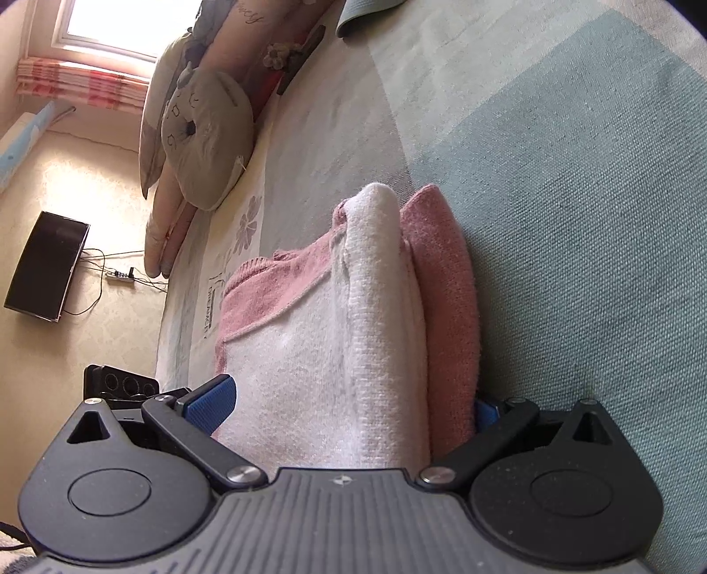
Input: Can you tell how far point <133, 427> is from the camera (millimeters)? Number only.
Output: 74
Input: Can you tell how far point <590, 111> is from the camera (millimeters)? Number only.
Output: 92
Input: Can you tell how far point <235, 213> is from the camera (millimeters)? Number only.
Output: 570
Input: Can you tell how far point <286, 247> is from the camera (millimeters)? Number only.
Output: 326
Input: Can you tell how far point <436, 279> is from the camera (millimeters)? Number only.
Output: 134
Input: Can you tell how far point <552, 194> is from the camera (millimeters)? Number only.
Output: 110
